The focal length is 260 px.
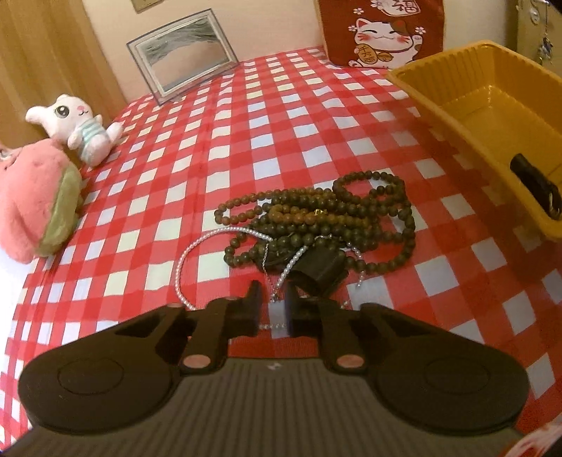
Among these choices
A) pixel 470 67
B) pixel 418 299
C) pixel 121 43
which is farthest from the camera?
pixel 121 43

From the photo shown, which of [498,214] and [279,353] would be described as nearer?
[279,353]

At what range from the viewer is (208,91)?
0.485 meters

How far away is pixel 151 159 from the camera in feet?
1.156

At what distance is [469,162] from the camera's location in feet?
0.715

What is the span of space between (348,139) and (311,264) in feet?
0.592

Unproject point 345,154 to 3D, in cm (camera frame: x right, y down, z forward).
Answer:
(7.5, -7.2, 26.3)

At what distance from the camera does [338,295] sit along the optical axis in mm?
168

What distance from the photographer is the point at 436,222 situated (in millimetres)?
185

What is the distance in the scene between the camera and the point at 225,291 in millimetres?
188

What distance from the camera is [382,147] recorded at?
25.9 cm

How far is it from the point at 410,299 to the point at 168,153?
0.348 metres

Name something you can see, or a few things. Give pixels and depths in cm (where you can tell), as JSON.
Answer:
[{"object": "thin pearl necklace", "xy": [197, 246]}, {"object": "brown bead necklaces", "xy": [316, 214]}, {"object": "white bunny toy", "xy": [77, 127], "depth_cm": 33.1}, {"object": "bench", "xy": [281, 116], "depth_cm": 34.2}, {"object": "pink plush", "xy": [35, 196]}]

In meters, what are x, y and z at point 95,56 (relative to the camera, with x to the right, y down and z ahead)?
(-0.469, -0.435, 0.457)

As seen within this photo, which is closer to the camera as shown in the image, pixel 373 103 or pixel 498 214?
pixel 498 214

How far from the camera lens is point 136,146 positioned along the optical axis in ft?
1.314

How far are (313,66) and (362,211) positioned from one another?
407mm

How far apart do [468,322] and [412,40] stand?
0.458m
